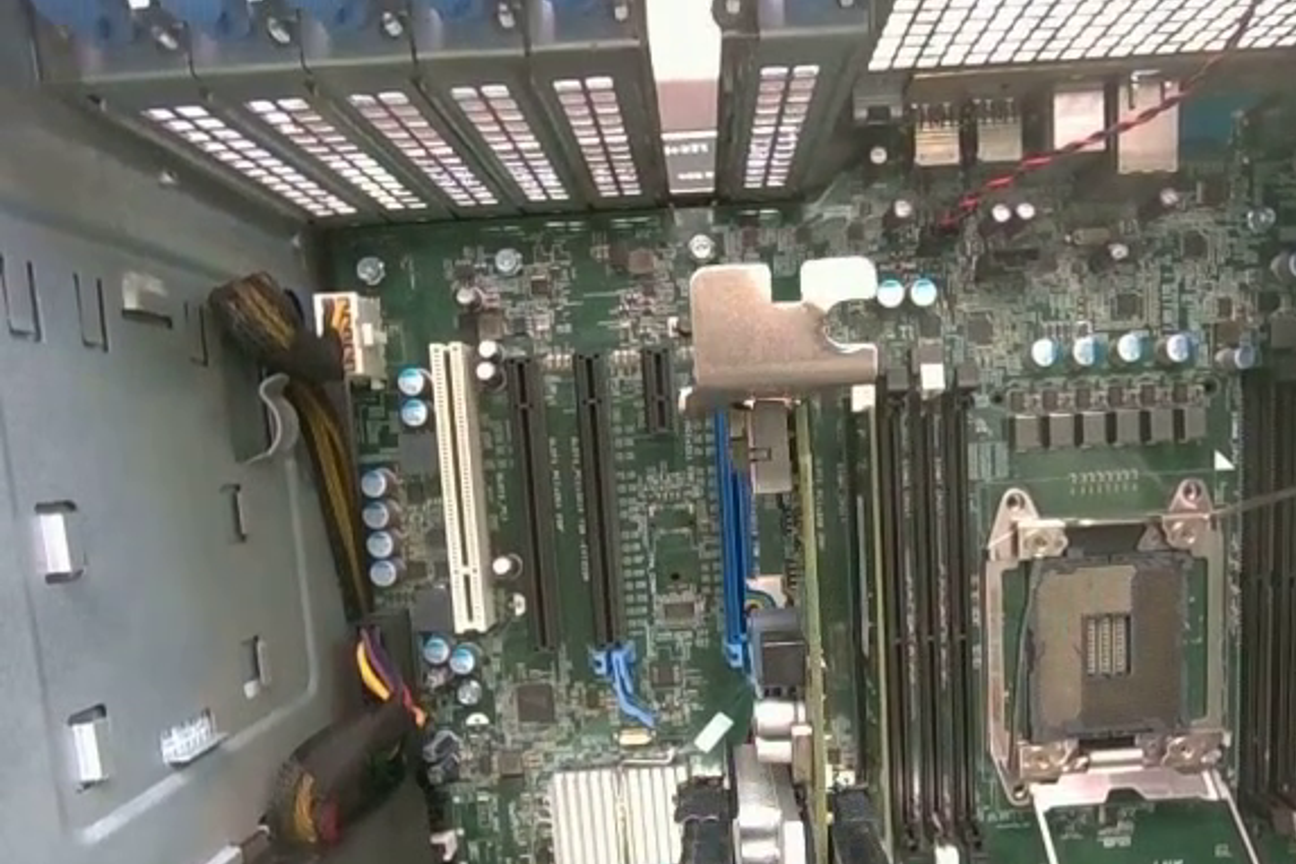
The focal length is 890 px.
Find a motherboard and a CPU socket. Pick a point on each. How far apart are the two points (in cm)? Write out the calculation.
Motherboard: at (957, 575), depth ≈ 27.8 cm
CPU socket: at (1102, 605), depth ≈ 27.9 cm
Gap in the image plane ≈ 4.7 cm
Depth gap = 27.9 - 27.8 = 0.1 cm
Total distance = sqrt(gap in the image plane^2 + depth gap^2) = sqrt(4.7^2 + 0.1^2) = 4.7 cm
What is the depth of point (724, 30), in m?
0.159
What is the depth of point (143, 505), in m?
0.182
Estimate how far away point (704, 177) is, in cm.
24.3
